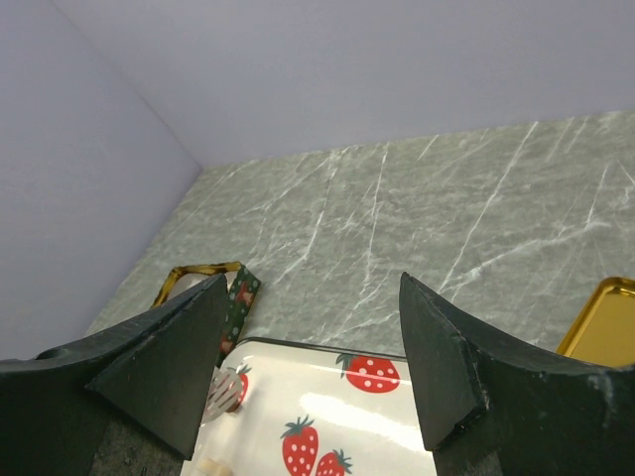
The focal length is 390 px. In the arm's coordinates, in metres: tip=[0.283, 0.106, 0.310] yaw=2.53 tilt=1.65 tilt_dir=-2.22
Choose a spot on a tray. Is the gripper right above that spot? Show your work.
Tray: pixel (322, 411)
Going straight down, the gripper lands at: (483, 472)
Gap right in the picture ≈ -0.156 m
Gap up in the picture ≈ 0.078 m
Picture right, in the arm's axes = (cos(yaw), sin(yaw)) = (cos(2.53), sin(2.53)) = (-0.819, 0.574)
Picture up, in the arm's axes = (-sin(yaw), cos(yaw)) = (-0.574, -0.819)
Move = gap right × picture right + gap up × picture up = -0.156 × (-0.819, 0.574) + 0.078 × (-0.574, -0.819) = (0.083, -0.153) m
Goal = tip + move = (0.283, 0.106) + (0.083, -0.153) = (0.366, -0.047) m
Length of the move = √(0.083² + (-0.153)²) = 0.174 m
Lined up (within 0.02 m)? 0.174 ≥ 0.02, so no
